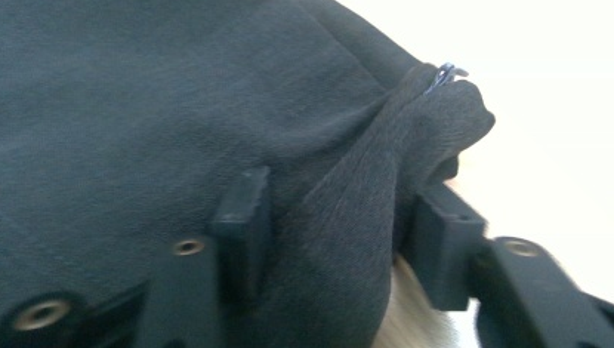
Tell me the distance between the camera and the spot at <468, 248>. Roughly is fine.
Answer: 8 cm
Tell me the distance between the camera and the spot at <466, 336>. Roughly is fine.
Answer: 8 cm
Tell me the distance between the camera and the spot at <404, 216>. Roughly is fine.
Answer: 9 cm
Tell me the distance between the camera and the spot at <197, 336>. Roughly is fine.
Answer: 5 cm
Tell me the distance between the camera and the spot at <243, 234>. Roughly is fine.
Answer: 7 cm
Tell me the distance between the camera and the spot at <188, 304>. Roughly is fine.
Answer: 6 cm
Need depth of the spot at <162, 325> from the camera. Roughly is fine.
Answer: 5 cm
